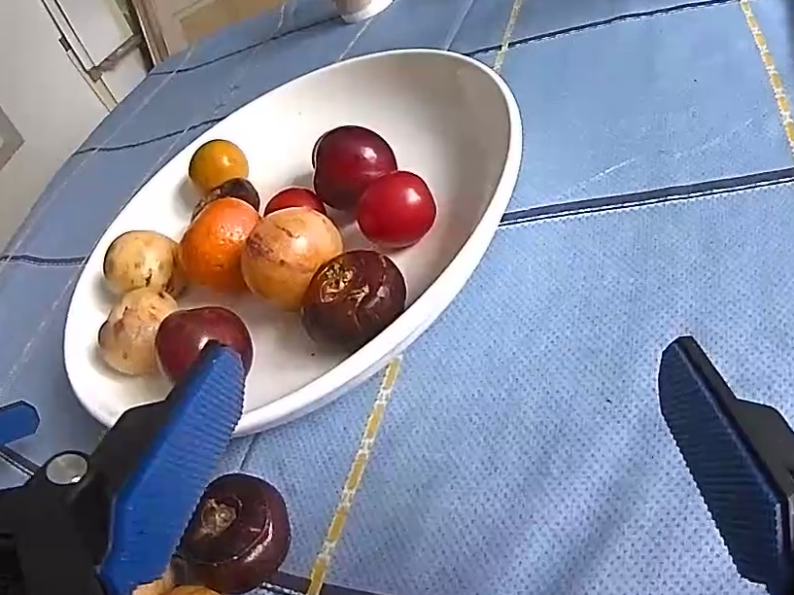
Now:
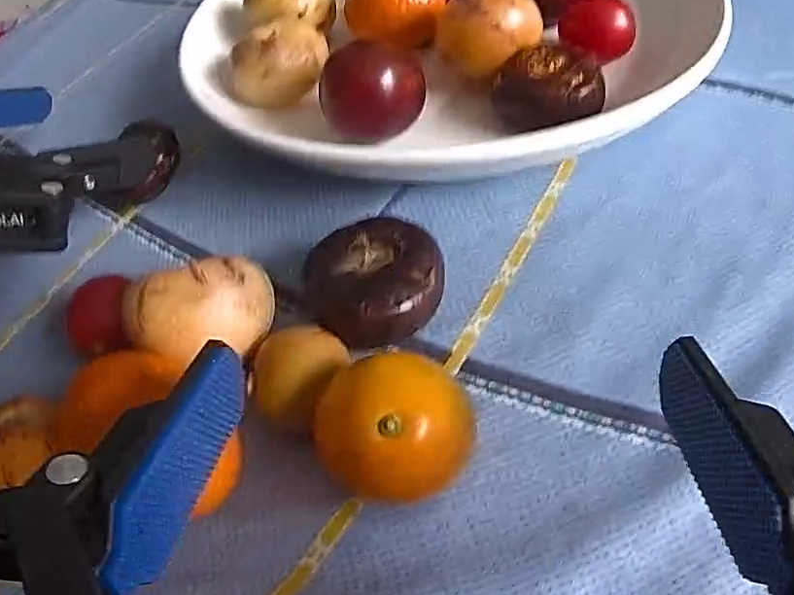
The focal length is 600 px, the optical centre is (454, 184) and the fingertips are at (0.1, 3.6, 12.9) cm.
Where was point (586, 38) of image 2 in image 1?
[384, 227]
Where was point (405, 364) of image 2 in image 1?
out of view
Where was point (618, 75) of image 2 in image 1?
[426, 253]
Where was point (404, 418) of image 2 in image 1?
out of view
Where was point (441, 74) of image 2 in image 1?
[265, 309]
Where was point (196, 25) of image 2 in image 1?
[76, 308]
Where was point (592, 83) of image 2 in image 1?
[380, 289]
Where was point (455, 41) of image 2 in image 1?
[255, 285]
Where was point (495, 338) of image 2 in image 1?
[343, 561]
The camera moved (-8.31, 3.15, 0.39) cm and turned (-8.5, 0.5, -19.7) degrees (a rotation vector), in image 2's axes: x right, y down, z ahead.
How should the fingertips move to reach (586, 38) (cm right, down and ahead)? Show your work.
Match in image 1: (384, 227)
Lens distortion: small
Without the rotation = (384, 227) rotated by (8.5, -0.5, 19.7) degrees = (383, 112)
Shift in x = 383 - 586 = -203 px
Pixels from centre = 383 - 454 = -71 px
Depth = (focal length * move right - pixels from centre * move ahead) / shift = (600 * (-8.31) - (-71) * 0.39) / (-203) = (-4986 - (-27.69)) / (-203) = -4958.31 / (-203) = 24.4 cm
Right of the camera ≈ 5.6 cm
Down from the camera ≈ -6.2 cm
Offset = (right, down, depth) - fingertips = (5.6, -6.2, 24.4) - (0.1, 3.6, 12.9) = (5.5, -9.8, 11.5) cm
Would the fingertips close on that exact spot? no
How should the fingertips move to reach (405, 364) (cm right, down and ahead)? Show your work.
Match in image 1: out of view, so can't triangulate
Depth ≈ 13.0 cm
Right of the camera = (x - centre x) * depth / focal length = (405 - 454) * 13.0 / 600 = -1.1 cm
Down from the camera = (y - centre y) * depth / focal length = (364 - 184) * 13.0 / 600 = 3.9 cm
Offset = (right, down, depth) - fingertips = (-1.1, 3.9, 13.0) - (0.1, 3.6, 12.9) = (-1.2, 0.3, 0.1) cm
Would the fingertips close on that exact spot? yes
